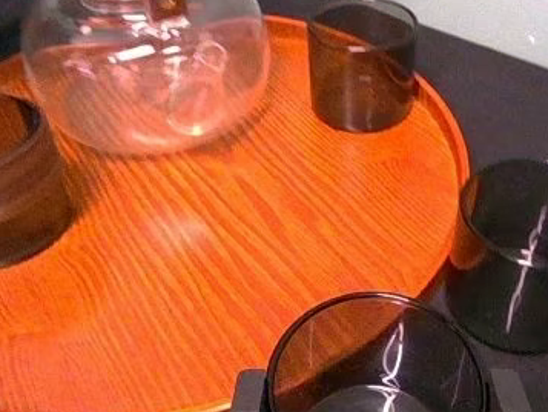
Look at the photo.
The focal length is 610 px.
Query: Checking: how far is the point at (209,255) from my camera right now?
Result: 11.9 in
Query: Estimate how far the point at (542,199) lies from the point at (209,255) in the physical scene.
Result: 6.3 in
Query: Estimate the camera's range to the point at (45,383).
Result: 10.2 in
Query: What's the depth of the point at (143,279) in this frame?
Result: 11.7 in
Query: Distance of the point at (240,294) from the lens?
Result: 11.1 in
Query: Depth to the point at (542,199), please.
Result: 10.3 in
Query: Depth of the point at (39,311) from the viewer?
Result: 11.3 in
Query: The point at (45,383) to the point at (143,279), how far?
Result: 2.4 in
